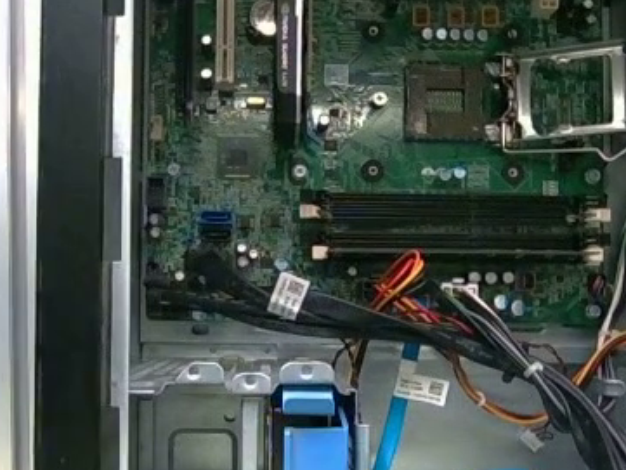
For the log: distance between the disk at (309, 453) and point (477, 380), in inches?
7.2
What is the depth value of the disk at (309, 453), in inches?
8.6
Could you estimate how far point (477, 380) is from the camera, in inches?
14.8
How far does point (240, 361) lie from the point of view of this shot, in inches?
10.9
